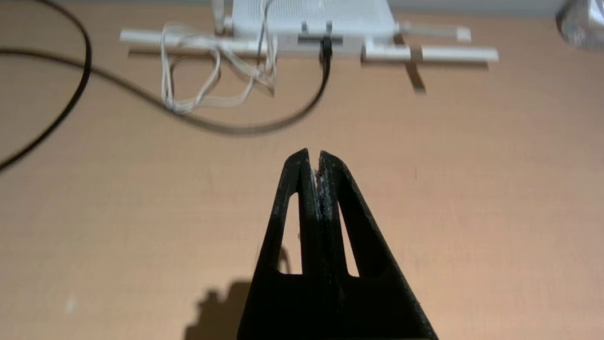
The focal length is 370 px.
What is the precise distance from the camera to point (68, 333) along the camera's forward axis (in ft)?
0.846

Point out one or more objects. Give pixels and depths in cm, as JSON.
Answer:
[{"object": "router", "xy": [313, 8], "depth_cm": 47.0}]

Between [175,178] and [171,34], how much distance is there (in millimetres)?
221

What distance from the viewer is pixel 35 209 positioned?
32.1 cm

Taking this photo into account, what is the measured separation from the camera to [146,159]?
36.0 centimetres

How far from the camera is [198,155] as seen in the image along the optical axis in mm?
365

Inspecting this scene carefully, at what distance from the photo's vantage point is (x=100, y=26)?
0.476 m

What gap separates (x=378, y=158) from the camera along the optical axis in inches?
14.56

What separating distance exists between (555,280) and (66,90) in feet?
1.687

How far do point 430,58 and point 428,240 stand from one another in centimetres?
24.4

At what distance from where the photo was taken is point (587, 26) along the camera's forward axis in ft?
1.647

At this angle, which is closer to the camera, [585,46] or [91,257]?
[91,257]

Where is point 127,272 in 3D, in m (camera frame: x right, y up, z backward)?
(-0.141, -0.083, -0.288)

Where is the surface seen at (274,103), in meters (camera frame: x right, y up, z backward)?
(-0.032, 0.073, -0.412)

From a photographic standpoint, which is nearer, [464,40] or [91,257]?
[91,257]

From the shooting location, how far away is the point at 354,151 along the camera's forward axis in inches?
14.74

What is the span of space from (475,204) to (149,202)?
0.295 m
